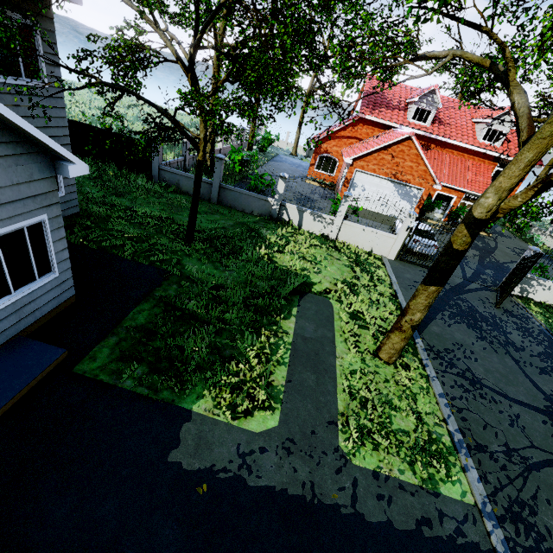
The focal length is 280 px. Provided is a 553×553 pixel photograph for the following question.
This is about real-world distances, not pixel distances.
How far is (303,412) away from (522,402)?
22.4 feet

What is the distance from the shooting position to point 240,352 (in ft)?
22.0

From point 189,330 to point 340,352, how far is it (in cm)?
407

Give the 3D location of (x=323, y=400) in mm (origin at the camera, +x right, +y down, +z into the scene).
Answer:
(1054, 2775, 6188)

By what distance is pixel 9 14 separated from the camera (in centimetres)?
622

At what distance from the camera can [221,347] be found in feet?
21.8

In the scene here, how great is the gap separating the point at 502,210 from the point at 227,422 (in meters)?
6.84

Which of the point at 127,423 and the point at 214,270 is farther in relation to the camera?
the point at 214,270

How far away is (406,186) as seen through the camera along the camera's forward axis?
20.0m

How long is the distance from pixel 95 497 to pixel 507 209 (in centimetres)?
857

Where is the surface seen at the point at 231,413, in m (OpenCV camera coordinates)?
(-0.88, 2.67, 5.38)

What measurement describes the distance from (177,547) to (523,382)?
1034 cm

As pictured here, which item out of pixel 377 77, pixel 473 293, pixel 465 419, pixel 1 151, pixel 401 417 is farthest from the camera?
pixel 473 293

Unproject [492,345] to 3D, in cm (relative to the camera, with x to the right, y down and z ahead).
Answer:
(783, 249, 1004)

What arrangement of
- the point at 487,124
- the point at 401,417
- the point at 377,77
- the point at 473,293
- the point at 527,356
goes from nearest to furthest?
1. the point at 401,417
2. the point at 377,77
3. the point at 527,356
4. the point at 473,293
5. the point at 487,124

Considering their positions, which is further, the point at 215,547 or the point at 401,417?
the point at 401,417

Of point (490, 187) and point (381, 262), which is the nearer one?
point (490, 187)

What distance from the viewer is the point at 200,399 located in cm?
543

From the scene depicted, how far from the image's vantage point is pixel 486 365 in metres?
8.93

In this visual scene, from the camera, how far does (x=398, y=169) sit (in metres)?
19.5

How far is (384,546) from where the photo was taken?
14.0 feet

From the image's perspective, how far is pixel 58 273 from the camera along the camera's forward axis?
19.2 feet

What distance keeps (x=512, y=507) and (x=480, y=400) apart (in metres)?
2.66
